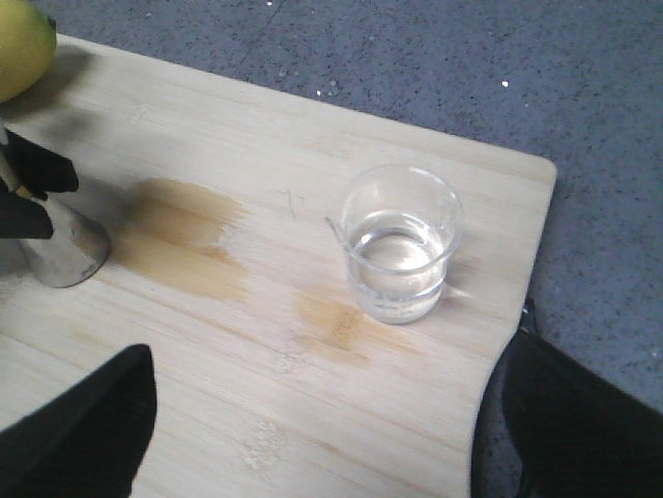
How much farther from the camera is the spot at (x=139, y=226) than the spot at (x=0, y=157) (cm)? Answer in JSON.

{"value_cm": 6.4}

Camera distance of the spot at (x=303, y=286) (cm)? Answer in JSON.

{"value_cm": 24.9}

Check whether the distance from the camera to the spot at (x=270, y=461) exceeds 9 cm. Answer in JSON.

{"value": true}

